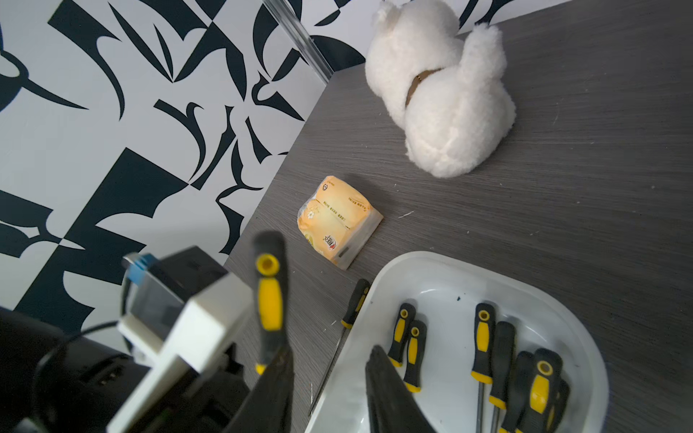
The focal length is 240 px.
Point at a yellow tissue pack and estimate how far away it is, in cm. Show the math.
Position in the image: (340, 220)
Opposite edges: (315, 250), (358, 191)
Apparent size = √((358 − 315)² + (250 − 191)²) = 73 px
Real size ≈ 10.4 cm
Distance from the camera = focal length × real size ÷ apparent size = 240 × 10.4 ÷ 73 = 34.2 cm
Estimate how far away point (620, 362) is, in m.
0.172
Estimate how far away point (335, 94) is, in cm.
65.8
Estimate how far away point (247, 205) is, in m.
0.701
